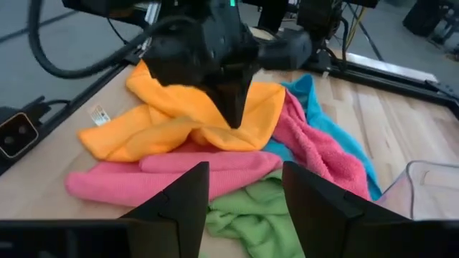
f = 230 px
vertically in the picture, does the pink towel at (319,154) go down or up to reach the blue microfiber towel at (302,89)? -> up
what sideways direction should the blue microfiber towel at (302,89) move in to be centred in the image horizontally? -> left
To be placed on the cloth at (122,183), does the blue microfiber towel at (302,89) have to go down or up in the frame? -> down
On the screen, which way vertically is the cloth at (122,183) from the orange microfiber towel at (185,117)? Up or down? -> down
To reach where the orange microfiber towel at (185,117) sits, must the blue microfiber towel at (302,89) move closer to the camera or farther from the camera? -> closer
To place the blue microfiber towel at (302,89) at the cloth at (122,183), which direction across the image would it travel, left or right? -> left
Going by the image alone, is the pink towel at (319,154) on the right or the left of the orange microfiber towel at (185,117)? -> right
